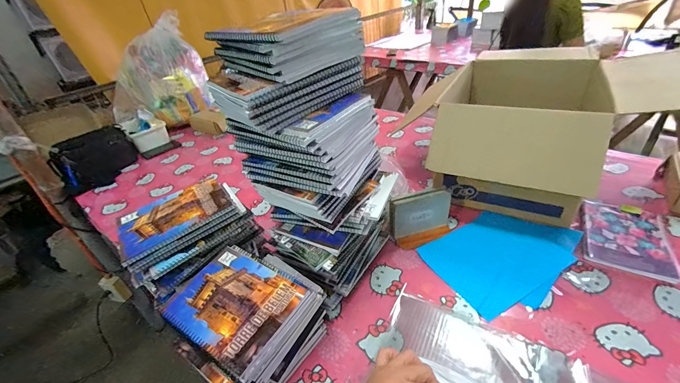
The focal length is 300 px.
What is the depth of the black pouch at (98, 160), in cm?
122.2
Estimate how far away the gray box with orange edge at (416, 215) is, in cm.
75.9
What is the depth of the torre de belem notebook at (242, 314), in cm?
48.7
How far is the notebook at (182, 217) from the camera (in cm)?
58.6
